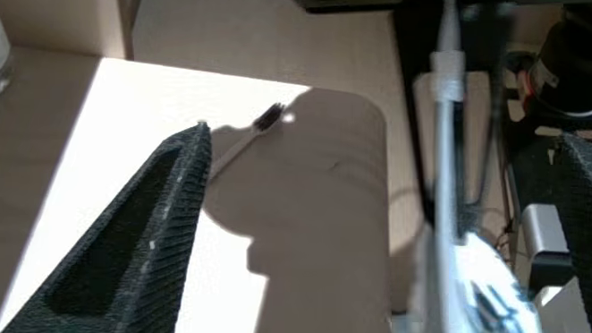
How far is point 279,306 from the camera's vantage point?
1.065 ft

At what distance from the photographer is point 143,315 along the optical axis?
0.274 feet

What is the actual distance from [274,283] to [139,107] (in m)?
0.154

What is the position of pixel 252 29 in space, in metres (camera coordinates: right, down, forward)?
(-0.115, -0.374, 1.601)

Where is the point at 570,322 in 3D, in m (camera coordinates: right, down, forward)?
(0.210, 0.119, 0.428)

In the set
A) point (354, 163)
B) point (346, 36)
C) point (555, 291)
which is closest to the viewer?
point (354, 163)

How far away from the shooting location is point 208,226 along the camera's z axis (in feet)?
1.149

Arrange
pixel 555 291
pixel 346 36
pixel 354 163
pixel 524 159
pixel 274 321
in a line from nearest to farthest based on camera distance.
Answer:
pixel 274 321 → pixel 354 163 → pixel 555 291 → pixel 524 159 → pixel 346 36

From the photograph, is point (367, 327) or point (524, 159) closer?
point (367, 327)

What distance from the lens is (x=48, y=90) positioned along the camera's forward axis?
39.5cm

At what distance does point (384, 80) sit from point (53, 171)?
51.17 inches

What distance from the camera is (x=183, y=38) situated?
60.49 inches

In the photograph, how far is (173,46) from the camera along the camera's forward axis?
1.513 m

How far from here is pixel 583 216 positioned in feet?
0.343

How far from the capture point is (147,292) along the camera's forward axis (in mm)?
84

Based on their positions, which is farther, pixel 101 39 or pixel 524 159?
pixel 524 159

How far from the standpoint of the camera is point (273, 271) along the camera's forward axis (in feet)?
1.108

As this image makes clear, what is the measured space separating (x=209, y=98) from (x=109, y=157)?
78 millimetres

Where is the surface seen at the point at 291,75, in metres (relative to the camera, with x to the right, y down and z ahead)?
(-0.007, -0.238, 1.527)

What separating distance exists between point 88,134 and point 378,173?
0.191 m

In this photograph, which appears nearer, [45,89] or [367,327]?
[367,327]

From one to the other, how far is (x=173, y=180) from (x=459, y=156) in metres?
0.095

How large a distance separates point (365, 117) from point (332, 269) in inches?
4.91
